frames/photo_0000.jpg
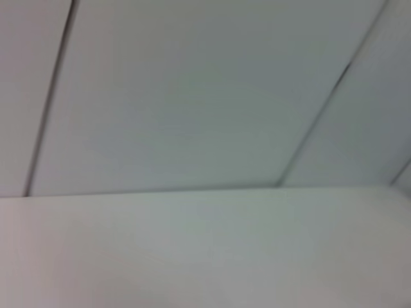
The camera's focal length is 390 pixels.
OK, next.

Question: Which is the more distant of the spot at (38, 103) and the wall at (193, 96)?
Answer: wall at (193, 96)

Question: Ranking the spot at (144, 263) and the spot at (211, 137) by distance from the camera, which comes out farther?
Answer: spot at (211, 137)

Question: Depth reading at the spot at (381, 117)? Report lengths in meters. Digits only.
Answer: 0.657

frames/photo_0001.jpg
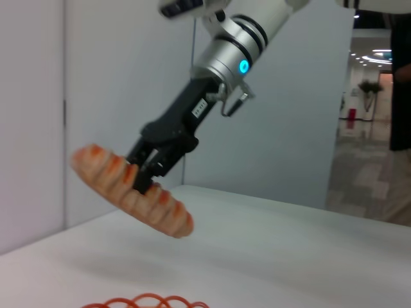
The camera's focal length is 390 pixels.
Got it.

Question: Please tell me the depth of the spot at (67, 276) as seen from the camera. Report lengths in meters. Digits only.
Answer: 0.494

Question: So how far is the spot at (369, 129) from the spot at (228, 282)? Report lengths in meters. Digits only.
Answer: 3.713

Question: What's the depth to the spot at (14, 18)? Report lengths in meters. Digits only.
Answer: 0.507

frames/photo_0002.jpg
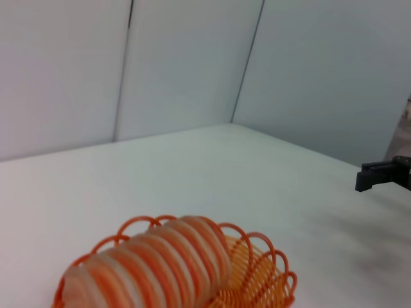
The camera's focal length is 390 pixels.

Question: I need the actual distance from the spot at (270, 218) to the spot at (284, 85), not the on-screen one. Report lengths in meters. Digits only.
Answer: 0.507

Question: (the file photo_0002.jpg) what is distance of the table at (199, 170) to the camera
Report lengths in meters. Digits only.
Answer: 0.563

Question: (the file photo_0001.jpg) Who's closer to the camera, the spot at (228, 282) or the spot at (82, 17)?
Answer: spot at (228, 282)

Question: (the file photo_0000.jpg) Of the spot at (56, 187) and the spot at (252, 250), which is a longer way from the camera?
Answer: spot at (252, 250)

